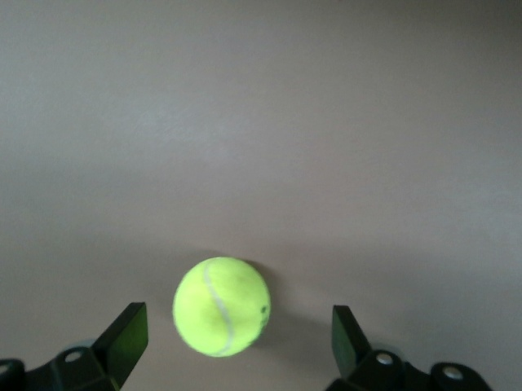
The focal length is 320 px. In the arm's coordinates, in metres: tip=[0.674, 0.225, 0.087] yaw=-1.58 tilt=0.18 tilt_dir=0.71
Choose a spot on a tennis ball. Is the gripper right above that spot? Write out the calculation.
Tennis ball: at (222, 297)
Spot straight below the gripper: (253, 290)
Gap right in the picture ≈ -0.018 m
Gap up in the picture ≈ -0.002 m
Picture right, in the arm's axes = (cos(yaw), sin(yaw)) = (cos(-1.58), sin(-1.58)) = (-0.009, -1.000)
Picture up, in the arm's axes = (-sin(yaw), cos(yaw)) = (1.000, -0.009)
Move = gap right × picture right + gap up × picture up = -0.018 × (-0.009, -1.000) + (-0.002) × (1.000, -0.009) = (-0.002, 0.018) m
Target = tip + move = (0.674, 0.225) + (-0.002, 0.018) = (0.672, 0.243) m
Distance to move = √((-0.002)² + 0.018²) = 0.018 m
Lined up (within 0.02 m)? 0.018 < 0.02, so yes
